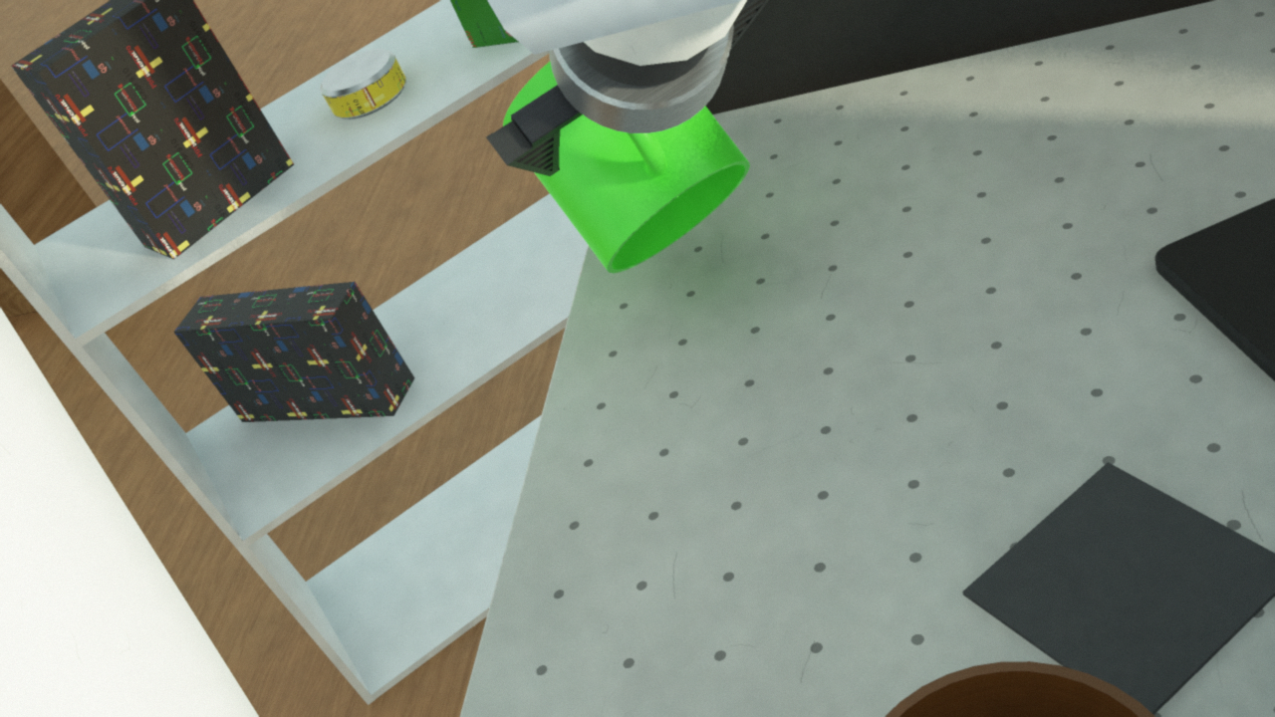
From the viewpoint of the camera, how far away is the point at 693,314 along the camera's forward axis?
2.143 feet

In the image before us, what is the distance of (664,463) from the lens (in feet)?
1.90

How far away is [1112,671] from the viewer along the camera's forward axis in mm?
428

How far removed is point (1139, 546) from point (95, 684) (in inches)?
15.07

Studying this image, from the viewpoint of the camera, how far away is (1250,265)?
53.5 cm

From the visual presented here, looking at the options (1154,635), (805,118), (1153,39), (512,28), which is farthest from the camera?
(805,118)

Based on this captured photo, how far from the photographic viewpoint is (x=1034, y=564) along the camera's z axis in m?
0.47

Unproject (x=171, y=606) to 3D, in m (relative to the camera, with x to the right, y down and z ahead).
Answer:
(-0.075, 0.040, 0.204)

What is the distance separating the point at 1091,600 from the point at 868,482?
0.354 ft

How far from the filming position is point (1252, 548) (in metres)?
0.44

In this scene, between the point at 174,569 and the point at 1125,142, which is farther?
the point at 174,569

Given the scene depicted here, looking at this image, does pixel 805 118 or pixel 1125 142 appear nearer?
pixel 1125 142

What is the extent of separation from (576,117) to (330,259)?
6.287ft

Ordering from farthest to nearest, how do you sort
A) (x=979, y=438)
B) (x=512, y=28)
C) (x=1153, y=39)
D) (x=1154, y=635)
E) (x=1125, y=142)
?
(x=1153, y=39), (x=1125, y=142), (x=979, y=438), (x=1154, y=635), (x=512, y=28)

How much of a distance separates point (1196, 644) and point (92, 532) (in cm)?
36.6

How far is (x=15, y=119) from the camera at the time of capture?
256.2 cm

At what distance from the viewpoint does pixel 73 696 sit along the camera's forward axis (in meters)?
0.18

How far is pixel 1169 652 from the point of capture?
42.6cm

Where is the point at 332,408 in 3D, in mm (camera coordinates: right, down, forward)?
(-346, 57, 1433)

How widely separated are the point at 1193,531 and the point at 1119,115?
0.911 feet

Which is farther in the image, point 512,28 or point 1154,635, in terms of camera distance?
point 1154,635

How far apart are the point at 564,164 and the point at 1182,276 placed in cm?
28.4

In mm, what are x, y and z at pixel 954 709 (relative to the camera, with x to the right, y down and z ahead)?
(85, 94, 338)
